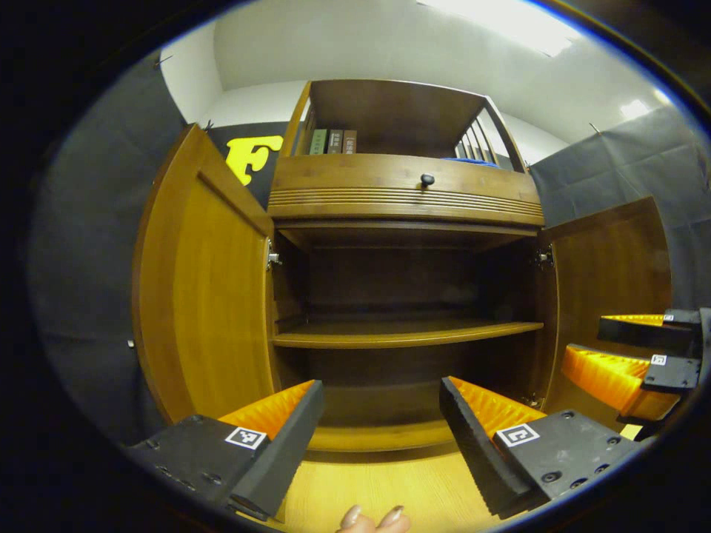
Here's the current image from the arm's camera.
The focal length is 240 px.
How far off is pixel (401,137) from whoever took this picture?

81.4 cm.

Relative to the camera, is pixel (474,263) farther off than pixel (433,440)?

Yes.

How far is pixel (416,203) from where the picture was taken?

38.9 cm.

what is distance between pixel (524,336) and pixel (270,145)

124.6 cm.

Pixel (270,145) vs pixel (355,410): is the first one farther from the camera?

Yes.

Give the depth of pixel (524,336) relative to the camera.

43.0 cm.

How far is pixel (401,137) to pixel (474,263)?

63.0 cm.

